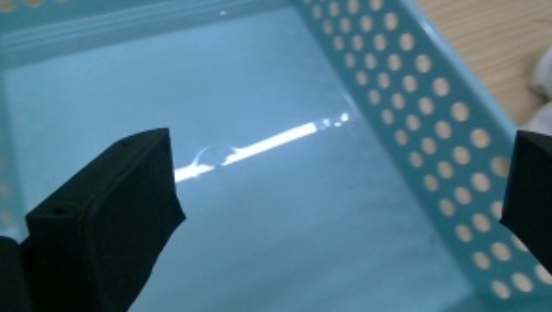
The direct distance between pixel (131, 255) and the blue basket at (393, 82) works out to 17.5 cm.
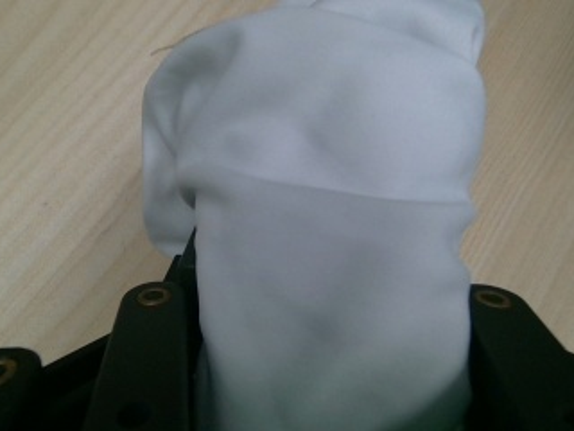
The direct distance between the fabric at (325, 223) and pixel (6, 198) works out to 13.5 cm.
